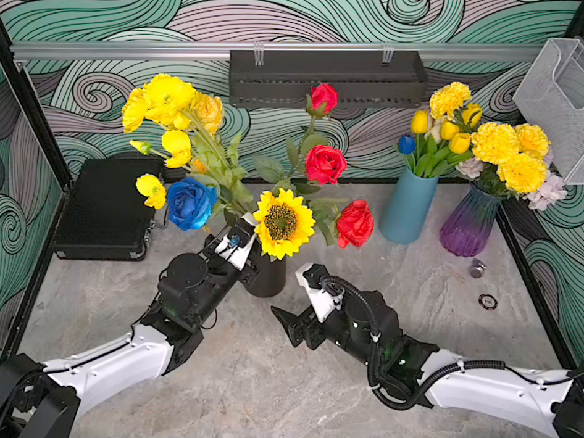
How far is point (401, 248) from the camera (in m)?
1.09
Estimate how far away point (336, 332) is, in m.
0.71
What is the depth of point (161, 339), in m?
0.61
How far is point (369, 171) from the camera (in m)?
1.26
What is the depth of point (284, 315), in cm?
74.6
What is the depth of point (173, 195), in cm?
60.1
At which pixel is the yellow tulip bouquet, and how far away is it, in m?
(428, 150), 0.891 m
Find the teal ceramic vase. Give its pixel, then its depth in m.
(406, 213), 1.041 m
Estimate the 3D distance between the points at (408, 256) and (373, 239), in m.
0.09
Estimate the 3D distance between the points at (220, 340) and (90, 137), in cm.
63.2
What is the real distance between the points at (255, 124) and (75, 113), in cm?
45.0
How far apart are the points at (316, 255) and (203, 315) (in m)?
0.47
